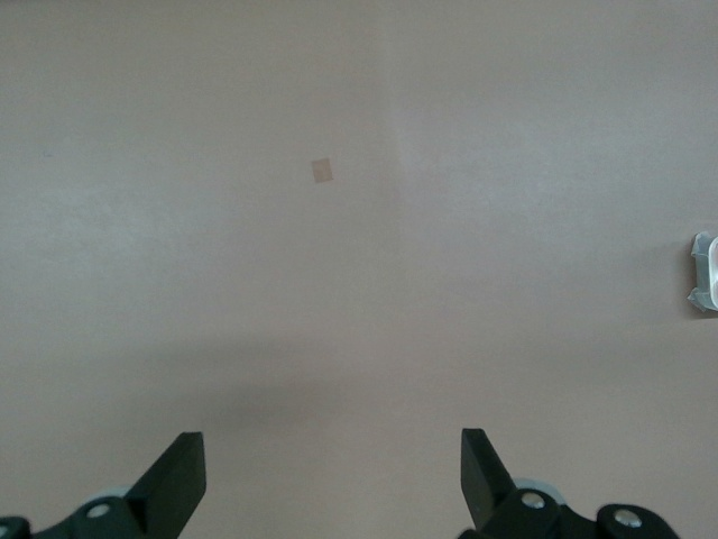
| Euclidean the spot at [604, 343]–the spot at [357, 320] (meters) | 0.329 |
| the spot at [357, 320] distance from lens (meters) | 0.580 |
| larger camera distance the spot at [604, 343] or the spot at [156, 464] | spot at [604, 343] |
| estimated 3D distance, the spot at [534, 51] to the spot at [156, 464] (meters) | 0.616 |
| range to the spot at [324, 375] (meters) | 0.585 |
